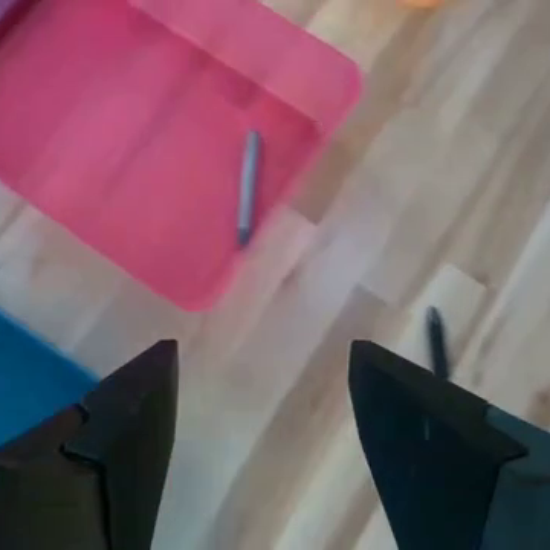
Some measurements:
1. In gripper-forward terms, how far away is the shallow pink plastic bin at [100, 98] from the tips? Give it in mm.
290mm.
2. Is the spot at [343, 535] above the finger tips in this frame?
No.
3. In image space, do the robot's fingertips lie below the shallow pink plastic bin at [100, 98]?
Yes.
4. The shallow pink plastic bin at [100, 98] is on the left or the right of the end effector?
Left.
